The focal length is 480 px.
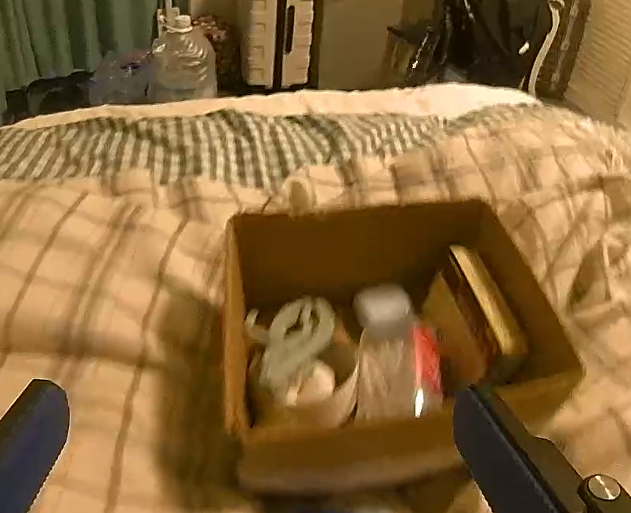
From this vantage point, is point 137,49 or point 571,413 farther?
point 137,49

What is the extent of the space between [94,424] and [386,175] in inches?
14.77

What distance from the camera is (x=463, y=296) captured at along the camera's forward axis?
0.358m

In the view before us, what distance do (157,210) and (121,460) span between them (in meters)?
0.247

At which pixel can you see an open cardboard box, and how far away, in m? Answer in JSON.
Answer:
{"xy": [404, 442], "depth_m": 0.250}

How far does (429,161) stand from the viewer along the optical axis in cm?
51.0

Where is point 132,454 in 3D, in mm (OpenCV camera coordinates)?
(-107, 120, 256)

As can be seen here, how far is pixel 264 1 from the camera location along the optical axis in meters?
1.728

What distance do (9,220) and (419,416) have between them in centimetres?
36.0

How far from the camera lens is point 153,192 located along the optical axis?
444 mm

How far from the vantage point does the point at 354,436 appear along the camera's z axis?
235 millimetres

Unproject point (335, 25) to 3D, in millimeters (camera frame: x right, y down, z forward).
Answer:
(104, -990, 1911)

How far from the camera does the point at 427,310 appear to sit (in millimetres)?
403

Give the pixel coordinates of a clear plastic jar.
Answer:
[393, 365]

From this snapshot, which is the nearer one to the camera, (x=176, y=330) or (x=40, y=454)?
(x=40, y=454)

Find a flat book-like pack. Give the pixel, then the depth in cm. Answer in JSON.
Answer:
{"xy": [482, 314], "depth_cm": 33.5}

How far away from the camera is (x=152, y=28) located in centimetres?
204.6

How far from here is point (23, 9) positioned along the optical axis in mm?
1706

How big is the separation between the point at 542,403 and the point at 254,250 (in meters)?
0.238

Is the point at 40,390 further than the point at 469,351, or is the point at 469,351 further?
the point at 469,351
